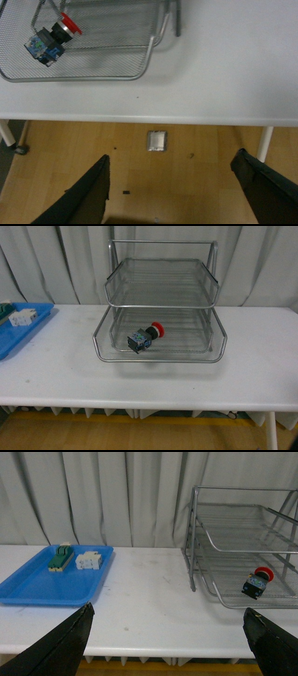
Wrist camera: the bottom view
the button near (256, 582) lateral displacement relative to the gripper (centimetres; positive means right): 21.0
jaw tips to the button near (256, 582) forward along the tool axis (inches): 9.1
